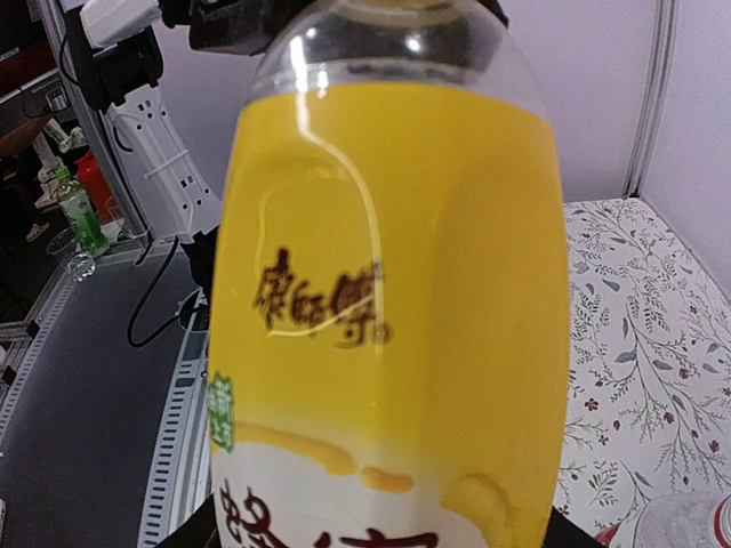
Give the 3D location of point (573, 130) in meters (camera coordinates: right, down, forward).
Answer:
(0.384, -0.262, 0.620)

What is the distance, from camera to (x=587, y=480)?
0.314 metres

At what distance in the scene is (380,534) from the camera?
0.042m

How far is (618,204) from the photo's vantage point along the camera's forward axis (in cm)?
63.8

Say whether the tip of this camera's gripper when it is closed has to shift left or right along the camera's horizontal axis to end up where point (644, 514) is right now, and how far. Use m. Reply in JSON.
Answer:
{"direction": "right", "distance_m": 0.187}

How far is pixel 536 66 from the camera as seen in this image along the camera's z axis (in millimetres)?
543

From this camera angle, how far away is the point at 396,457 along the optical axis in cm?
4.4

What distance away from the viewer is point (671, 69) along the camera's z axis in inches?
19.29

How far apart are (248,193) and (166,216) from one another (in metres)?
0.740

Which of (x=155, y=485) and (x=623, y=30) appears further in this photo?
(x=623, y=30)

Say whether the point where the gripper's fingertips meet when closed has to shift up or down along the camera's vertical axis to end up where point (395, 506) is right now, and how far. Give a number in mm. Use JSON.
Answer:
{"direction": "up", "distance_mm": 23}

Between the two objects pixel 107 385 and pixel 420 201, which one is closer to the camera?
pixel 420 201

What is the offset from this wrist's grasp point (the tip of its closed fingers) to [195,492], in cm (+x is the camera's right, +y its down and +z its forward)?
(-18.8, 18.9, 25.7)

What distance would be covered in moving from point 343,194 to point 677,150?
0.782 m

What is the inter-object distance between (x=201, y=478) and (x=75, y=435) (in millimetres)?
227

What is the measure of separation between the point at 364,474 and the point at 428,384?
0.55 inches

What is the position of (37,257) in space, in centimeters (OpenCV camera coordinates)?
(-251.4, -11.1, 223.1)

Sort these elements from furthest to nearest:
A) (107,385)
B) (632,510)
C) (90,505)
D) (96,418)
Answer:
(107,385)
(96,418)
(90,505)
(632,510)

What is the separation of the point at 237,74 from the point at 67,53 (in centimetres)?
27.6

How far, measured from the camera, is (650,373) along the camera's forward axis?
384 mm

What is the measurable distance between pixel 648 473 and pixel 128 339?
0.719m

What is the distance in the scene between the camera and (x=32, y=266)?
2150mm

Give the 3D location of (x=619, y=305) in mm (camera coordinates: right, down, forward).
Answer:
(357, 47, 470)

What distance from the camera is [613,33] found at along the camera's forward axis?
0.490m

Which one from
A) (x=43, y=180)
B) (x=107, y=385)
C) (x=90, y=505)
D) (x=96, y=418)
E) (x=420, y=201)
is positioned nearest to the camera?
(x=420, y=201)

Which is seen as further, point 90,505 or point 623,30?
point 623,30

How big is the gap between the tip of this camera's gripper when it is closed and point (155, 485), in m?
0.406
